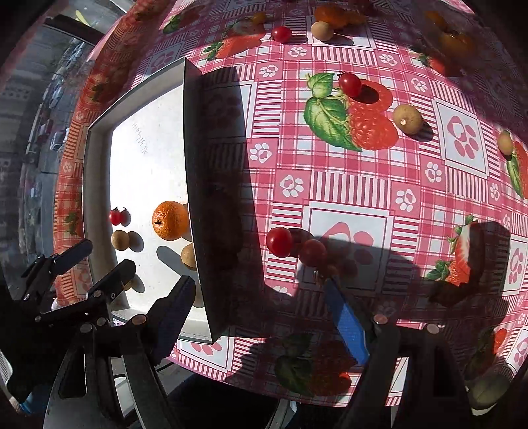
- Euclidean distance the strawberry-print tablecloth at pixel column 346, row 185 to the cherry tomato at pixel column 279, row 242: 2.8 in.
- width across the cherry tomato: 0.8 in.
